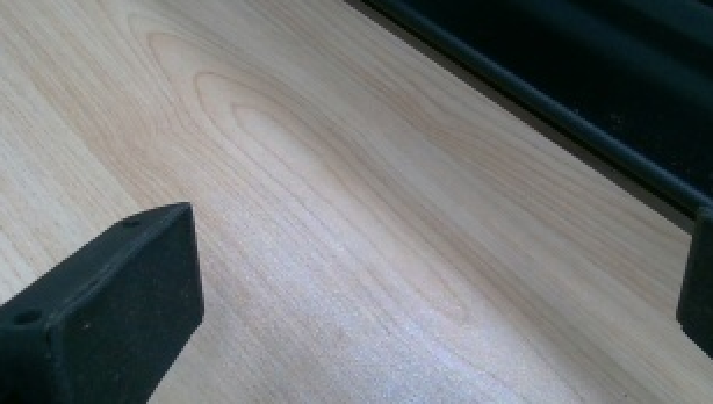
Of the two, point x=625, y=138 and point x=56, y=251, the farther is point x=625, y=138.
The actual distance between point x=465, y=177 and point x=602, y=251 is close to 6.2 cm.
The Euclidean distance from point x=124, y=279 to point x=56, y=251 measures 10.5 cm.
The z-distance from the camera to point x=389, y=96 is 24.3 cm.
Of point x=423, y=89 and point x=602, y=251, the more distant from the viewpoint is point x=423, y=89.
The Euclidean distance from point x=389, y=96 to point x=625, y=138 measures 10.9 cm.
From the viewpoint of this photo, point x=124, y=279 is 7.4 cm away.
